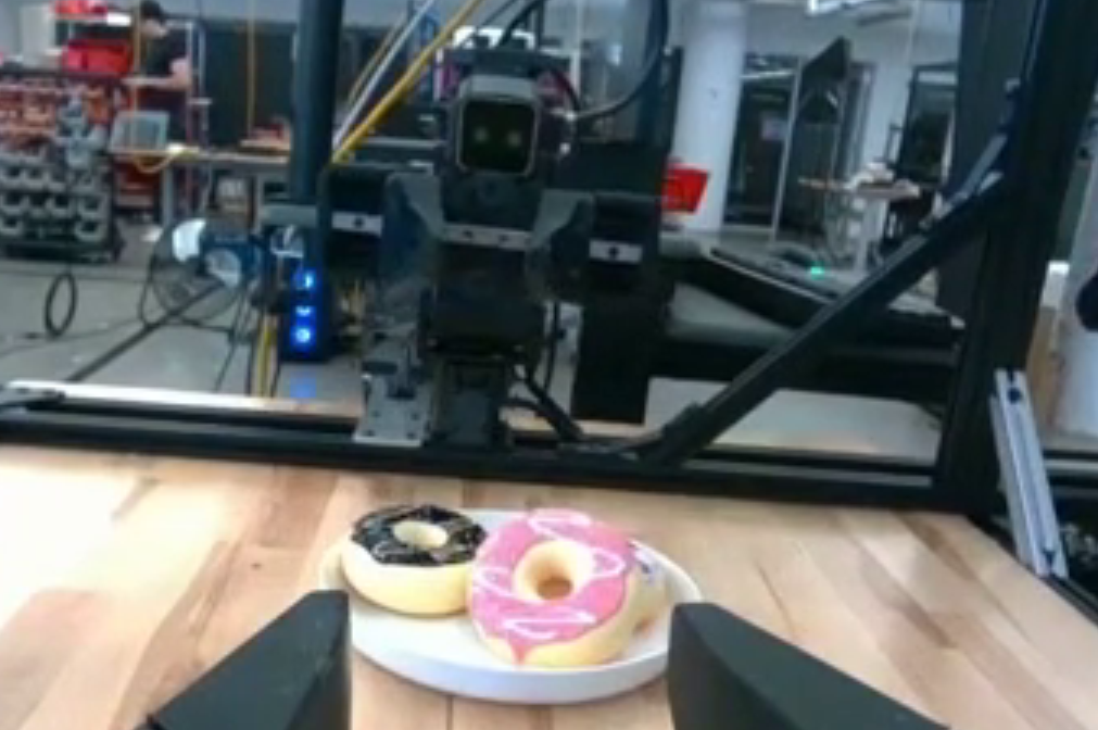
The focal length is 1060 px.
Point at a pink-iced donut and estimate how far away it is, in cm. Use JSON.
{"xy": [562, 578], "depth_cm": 54.1}
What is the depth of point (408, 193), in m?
0.57
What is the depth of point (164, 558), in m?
0.60
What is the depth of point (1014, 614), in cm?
61.5
